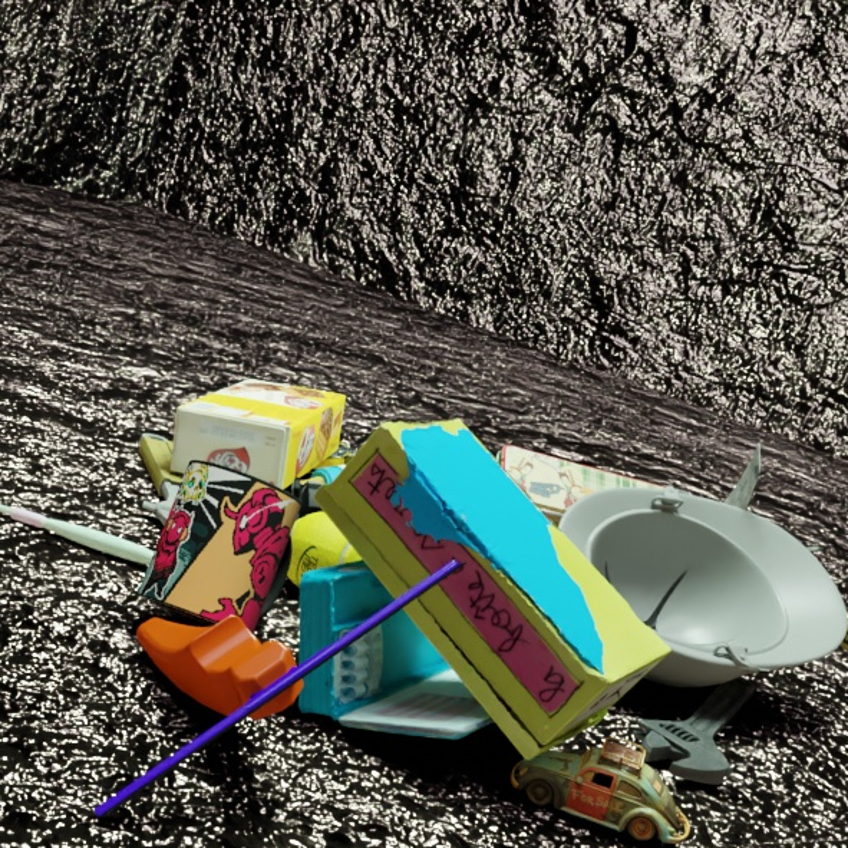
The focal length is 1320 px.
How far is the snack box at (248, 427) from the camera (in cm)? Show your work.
Opposite edges: (174, 419), (339, 444)
Actual size: about 16.2 cm
Size in the image = sqrt((339 - 174)^2 + (444 - 419)^2) = 167 px
Depth = focal length * actual size / size in the image = 1320 * 16.2 / 167 = 128.0 cm
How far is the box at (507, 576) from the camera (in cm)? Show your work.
Opposite edges: (366, 439), (604, 713)
Actual size: about 23.5 cm
Size in the image = sqrt((604 - 366)^2 + (713 - 439)^2) = 363 px
Depth = focal length * actual size / size in the image = 1320 * 23.5 / 363 = 85.5 cm
